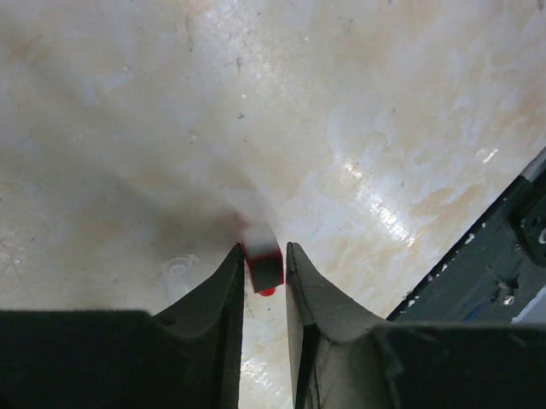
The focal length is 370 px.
- pixel 410,314 distance from lens: 9.1 inches
- viewer distance to pixel 108,269: 5.3 inches
- pixel 243,170 range from camera: 5.6 inches
